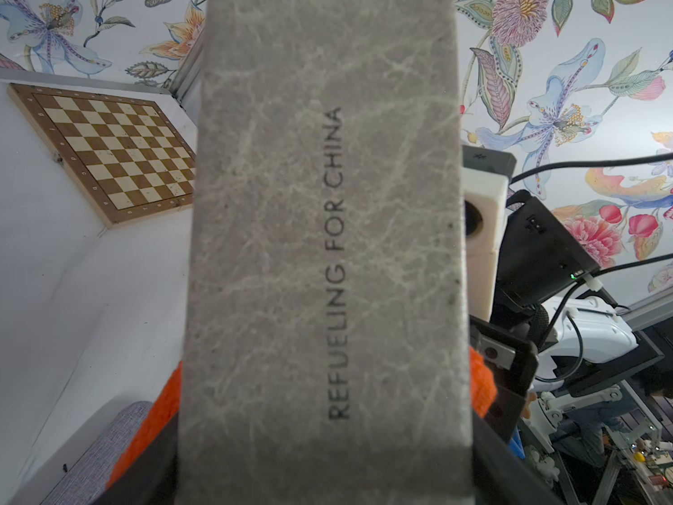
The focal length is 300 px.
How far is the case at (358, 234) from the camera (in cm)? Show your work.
Real size ≈ 6.0 cm
Edge pixels: (191, 234), (463, 234)
Size in the image = 463 - 191 = 272 px
Depth = focal length · real size / size in the image = 300 · 6.0 / 272 = 6.6 cm
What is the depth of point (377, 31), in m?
0.072
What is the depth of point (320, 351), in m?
0.065
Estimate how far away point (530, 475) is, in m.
0.070
